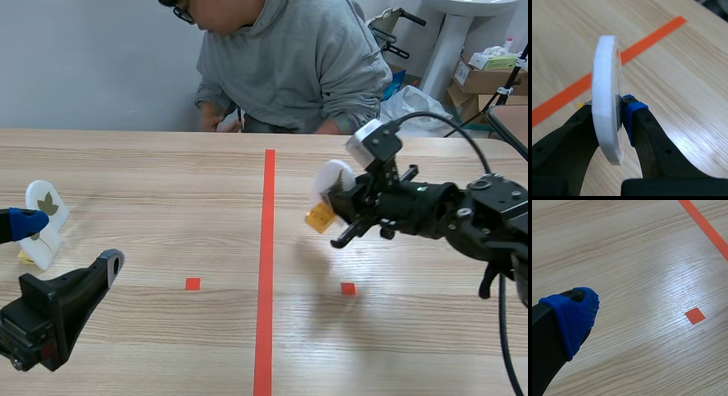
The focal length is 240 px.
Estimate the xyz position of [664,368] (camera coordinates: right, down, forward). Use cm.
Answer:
(4.0, 8.1, 26.9)

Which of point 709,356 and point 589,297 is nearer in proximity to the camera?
point 589,297

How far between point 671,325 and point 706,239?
164 millimetres

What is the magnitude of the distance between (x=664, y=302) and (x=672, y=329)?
41mm

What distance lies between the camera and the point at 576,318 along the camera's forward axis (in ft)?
0.336

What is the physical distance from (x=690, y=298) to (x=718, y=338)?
66 mm

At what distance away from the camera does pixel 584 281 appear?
0.350 m

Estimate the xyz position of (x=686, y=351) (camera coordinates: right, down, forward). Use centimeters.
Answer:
(6.7, 6.4, 27.4)

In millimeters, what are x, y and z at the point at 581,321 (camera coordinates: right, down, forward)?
(-20, 10, 106)

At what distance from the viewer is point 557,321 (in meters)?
0.094

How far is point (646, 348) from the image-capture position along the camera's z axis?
28.5cm

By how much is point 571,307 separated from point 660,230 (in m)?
0.319

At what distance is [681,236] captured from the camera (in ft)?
1.224

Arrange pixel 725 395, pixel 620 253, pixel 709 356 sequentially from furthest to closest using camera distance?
1. pixel 620 253
2. pixel 709 356
3. pixel 725 395

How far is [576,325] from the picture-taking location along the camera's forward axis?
103 millimetres

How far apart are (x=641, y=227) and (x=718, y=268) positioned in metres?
0.149

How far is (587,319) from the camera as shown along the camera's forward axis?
0.109 metres

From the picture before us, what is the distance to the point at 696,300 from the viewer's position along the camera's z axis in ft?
1.012

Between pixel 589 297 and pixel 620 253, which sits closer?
pixel 589 297

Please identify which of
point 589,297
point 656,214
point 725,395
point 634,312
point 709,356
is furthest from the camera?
point 656,214

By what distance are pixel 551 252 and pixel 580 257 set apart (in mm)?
48

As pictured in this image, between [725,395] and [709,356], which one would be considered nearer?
[725,395]

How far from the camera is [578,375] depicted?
280 mm
